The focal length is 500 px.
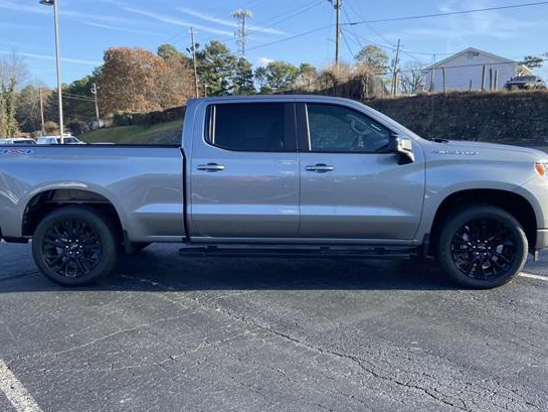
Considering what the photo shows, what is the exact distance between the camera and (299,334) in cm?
415

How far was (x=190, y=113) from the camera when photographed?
5.35m

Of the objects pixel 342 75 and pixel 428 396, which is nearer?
pixel 428 396

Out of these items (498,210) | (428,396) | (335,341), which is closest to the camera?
(428,396)

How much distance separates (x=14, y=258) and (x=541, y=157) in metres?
6.58

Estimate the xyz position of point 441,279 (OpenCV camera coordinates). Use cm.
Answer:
(185, 81, 562)

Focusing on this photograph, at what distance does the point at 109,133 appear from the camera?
5604cm

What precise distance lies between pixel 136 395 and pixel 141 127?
52.4 metres

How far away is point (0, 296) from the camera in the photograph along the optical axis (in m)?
5.21

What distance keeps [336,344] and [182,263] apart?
9.84 feet

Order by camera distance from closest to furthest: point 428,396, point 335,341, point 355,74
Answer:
point 428,396, point 335,341, point 355,74

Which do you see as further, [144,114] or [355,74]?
[144,114]

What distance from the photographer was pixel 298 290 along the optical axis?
5.26 meters

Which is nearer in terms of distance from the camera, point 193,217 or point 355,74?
point 193,217

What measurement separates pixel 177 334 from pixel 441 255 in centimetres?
275

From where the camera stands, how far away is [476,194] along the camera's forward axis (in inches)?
206

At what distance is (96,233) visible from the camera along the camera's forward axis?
539 centimetres

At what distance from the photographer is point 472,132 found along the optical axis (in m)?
24.7

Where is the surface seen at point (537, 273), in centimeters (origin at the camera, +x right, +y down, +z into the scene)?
(299, 76, 581)

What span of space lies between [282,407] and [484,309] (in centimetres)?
248

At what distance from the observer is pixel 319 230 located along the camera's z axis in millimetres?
5209

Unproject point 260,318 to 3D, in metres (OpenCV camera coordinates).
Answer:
(-0.12, 1.00, 4.49)

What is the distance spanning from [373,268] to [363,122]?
6.07 feet
